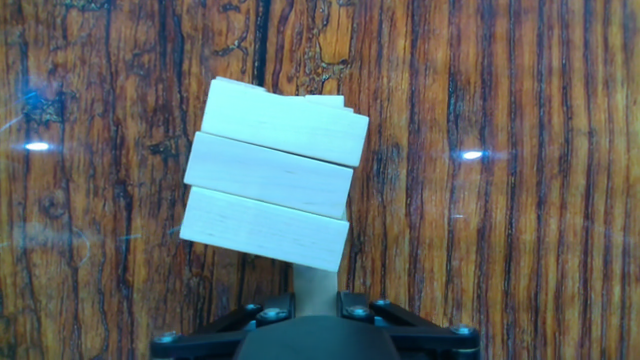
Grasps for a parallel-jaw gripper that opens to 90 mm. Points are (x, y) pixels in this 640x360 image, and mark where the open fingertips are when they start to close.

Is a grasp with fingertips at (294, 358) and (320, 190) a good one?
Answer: No

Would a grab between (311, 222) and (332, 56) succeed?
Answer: No

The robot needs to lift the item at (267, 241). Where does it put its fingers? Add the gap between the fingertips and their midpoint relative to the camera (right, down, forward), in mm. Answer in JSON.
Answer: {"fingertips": [[187, 157], [353, 191]], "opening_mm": 90, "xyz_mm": [-27, -1, 241]}

